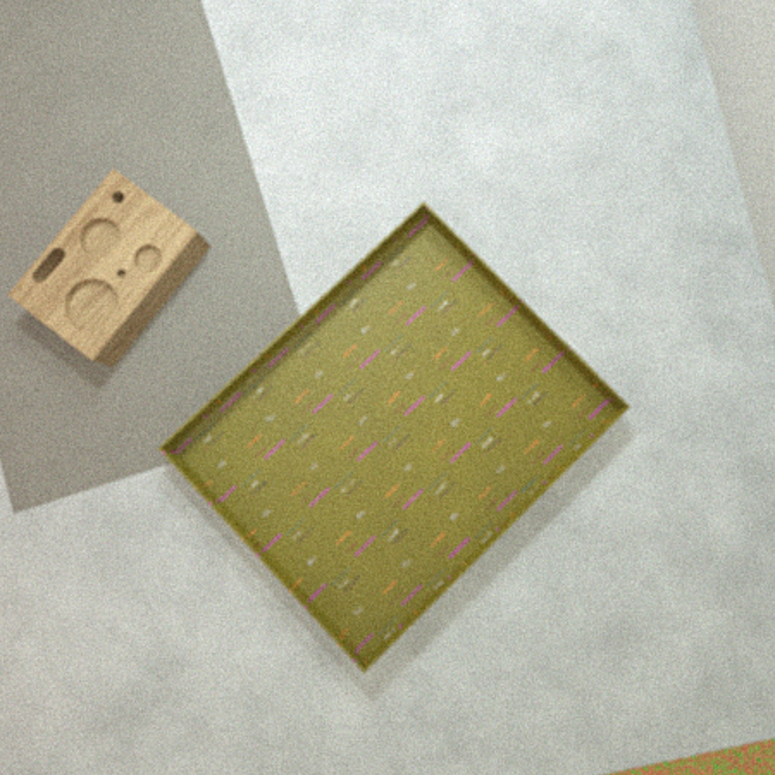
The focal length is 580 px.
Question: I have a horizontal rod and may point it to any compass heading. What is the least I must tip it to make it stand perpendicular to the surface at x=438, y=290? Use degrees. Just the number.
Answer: 90

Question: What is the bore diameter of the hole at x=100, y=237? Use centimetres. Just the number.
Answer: 3.9

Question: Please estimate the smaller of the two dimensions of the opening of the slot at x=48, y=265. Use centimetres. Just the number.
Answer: 1.5

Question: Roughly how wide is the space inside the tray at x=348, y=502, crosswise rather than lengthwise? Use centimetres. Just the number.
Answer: 27.9

